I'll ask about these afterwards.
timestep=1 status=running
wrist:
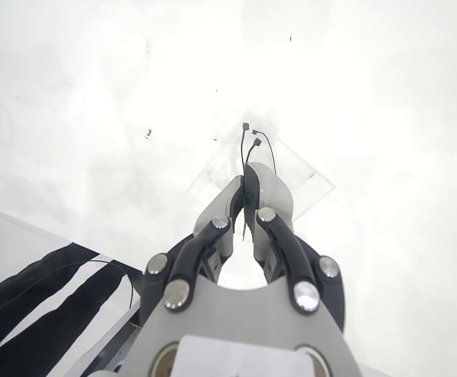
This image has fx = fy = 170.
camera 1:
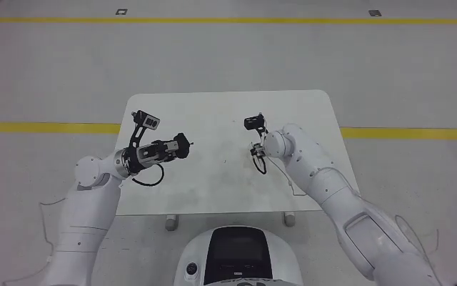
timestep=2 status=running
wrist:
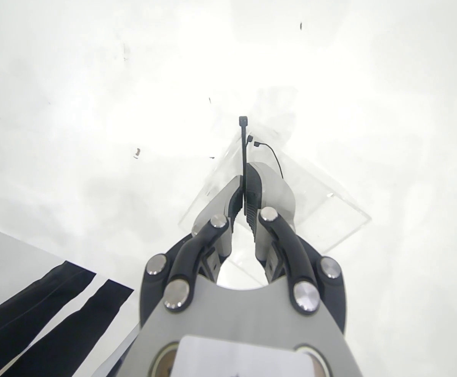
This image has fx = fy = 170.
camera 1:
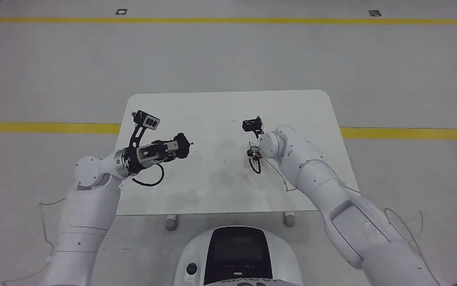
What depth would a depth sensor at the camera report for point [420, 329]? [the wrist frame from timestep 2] 6 in
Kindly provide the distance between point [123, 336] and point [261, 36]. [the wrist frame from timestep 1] 31 in
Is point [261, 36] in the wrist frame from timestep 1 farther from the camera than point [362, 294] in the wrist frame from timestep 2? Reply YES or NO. NO
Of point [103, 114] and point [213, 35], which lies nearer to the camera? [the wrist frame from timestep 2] point [213, 35]
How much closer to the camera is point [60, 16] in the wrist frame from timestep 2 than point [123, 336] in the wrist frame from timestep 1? 17 in
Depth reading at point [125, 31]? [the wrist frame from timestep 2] 5 in
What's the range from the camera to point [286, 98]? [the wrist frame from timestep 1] 6 in
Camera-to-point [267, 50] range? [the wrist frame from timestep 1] 5 in
